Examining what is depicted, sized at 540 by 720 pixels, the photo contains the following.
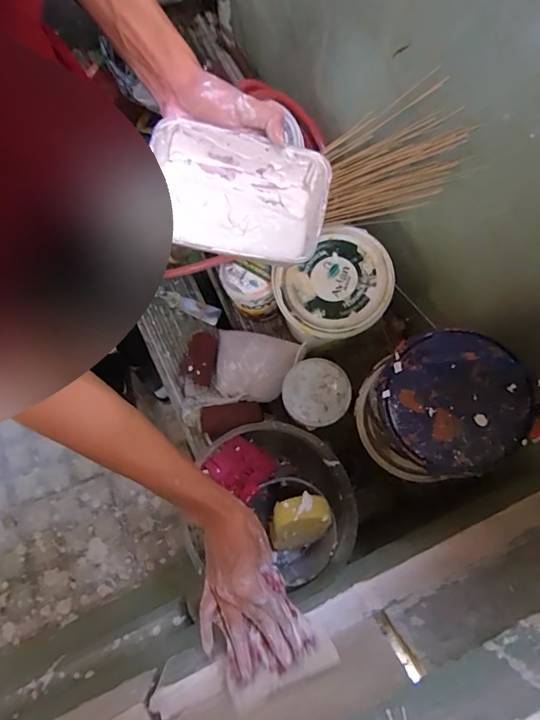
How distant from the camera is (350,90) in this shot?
2.116ft

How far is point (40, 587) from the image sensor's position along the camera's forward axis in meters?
1.247

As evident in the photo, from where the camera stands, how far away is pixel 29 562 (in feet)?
4.175

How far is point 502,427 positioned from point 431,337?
11.6 centimetres

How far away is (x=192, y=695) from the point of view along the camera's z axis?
0.484 m

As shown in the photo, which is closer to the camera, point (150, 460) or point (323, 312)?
point (150, 460)

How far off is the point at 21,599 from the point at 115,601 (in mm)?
290

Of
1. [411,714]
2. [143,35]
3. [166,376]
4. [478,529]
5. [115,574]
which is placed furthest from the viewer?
[115,574]

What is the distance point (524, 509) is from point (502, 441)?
185mm

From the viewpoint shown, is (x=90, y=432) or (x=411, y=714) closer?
(x=411, y=714)

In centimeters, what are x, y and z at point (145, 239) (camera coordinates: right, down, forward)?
(-24.1, -23.4, 82.3)

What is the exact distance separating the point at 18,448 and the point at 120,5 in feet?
4.276

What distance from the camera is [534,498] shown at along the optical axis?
56.8 cm

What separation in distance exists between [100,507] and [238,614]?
0.988 m

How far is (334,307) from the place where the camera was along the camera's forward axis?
2.180ft

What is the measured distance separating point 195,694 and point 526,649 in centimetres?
36.8

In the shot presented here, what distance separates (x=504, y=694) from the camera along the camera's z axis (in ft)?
0.905

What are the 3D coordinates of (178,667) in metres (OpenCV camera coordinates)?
(-0.116, 0.389, 0.535)

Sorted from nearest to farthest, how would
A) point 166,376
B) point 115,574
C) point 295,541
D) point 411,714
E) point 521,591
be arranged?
point 411,714 → point 521,591 → point 295,541 → point 166,376 → point 115,574

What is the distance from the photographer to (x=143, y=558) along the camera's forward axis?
4.137ft

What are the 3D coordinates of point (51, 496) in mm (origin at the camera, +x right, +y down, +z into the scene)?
(-678, 424, 1301)

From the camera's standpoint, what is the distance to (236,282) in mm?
724

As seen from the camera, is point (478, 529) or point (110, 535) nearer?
point (478, 529)
